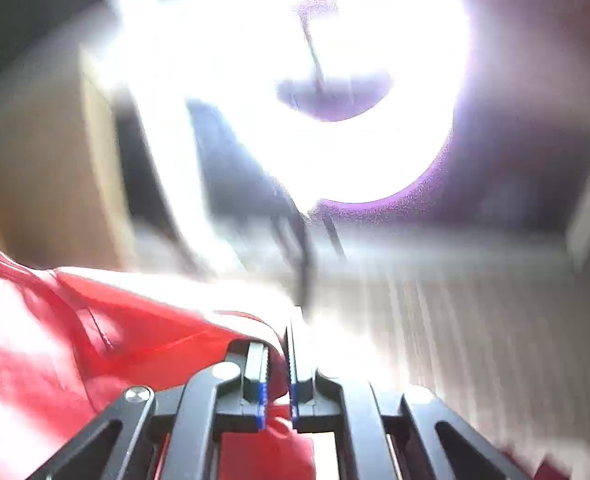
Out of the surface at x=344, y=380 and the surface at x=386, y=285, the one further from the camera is the surface at x=386, y=285.
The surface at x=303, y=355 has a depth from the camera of 8 centimeters.
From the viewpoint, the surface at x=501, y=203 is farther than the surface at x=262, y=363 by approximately 38 centimeters.
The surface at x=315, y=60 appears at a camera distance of 29 centimeters.
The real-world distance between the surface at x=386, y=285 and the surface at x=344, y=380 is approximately 38 centimeters.
